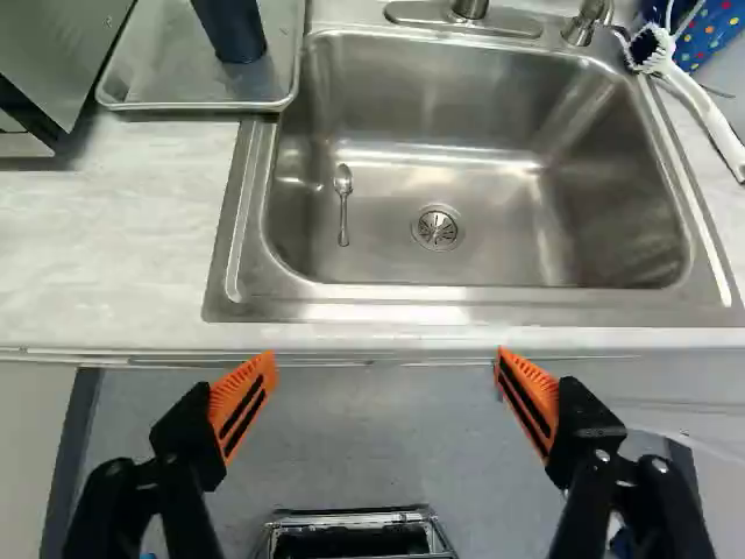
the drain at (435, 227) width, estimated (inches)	3.6
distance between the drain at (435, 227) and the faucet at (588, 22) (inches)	15.2
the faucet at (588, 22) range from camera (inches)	16.3
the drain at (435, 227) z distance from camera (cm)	56.1
